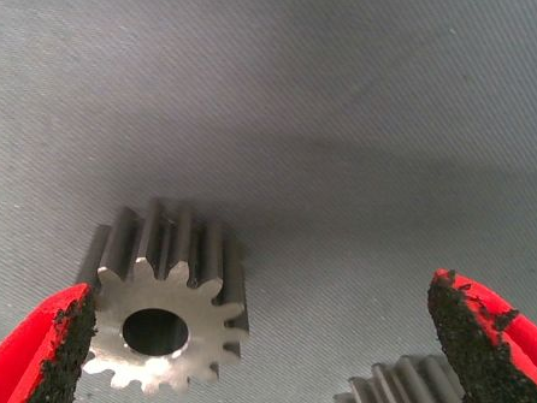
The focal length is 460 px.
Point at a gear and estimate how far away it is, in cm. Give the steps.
Location: (172, 323)
Edge pixels: (160, 206), (167, 382)
Size in pixels = √((167 - 160)² + (382 - 206)²) = 176 px
Physical size ≈ 4.3 cm
Depth = focal length × physical size / size in pixels = 460 × 4.3 / 176 = 11.2 cm
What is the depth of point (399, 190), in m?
0.128
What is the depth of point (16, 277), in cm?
12.5
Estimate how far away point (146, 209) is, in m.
0.121
